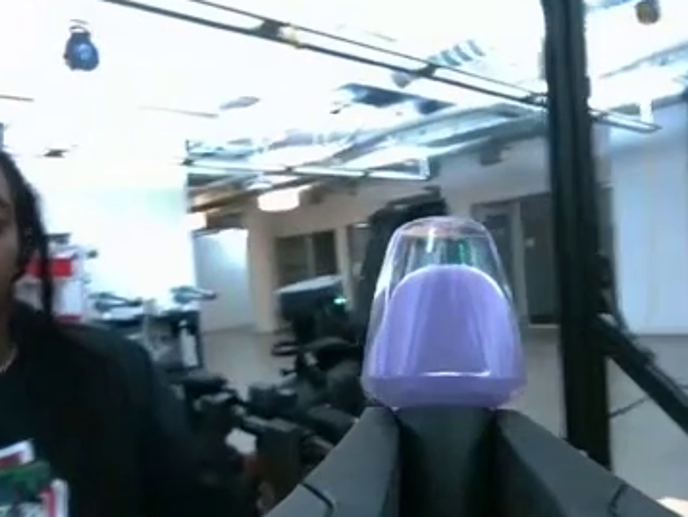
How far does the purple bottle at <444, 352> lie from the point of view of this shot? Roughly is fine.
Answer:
0.10m.
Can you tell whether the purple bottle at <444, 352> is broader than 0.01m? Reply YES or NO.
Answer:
YES.
